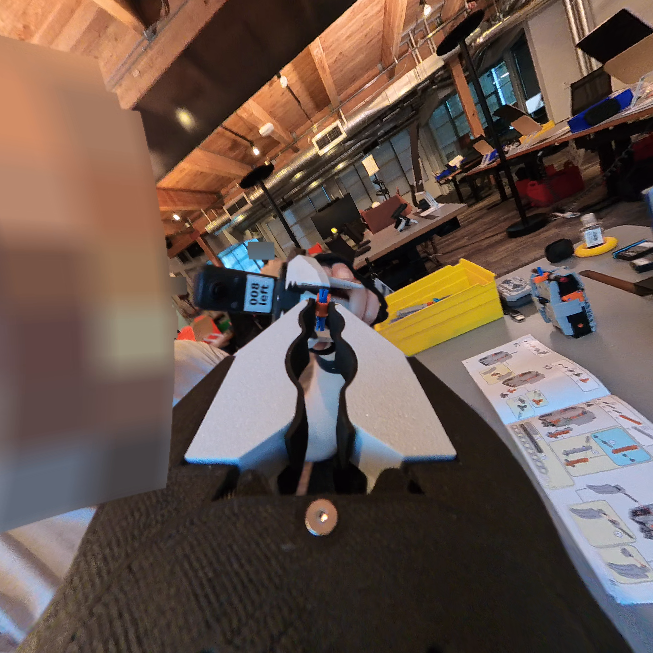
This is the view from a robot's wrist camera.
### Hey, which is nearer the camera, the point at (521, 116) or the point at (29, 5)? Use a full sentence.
Between the point at (521, 116) and the point at (29, 5), the lens is nearest to the point at (29, 5).

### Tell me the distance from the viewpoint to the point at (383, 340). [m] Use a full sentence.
The point at (383, 340) sits 0.10 metres from the camera.

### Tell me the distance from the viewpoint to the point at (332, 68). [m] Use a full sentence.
The image puts the point at (332, 68) at a depth of 4.99 metres.

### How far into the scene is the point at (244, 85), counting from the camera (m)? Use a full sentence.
Seen from the camera, the point at (244, 85) lies at a depth of 2.41 metres.

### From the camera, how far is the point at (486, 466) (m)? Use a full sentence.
The camera's distance to the point at (486, 466) comes out to 0.06 metres.

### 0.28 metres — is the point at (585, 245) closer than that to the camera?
No.

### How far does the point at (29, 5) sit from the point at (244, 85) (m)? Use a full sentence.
distance from the point at (244, 85) to the point at (29, 5) is roughly 1.48 metres

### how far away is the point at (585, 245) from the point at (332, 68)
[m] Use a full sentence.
The point at (332, 68) and the point at (585, 245) are 6.29 metres apart.

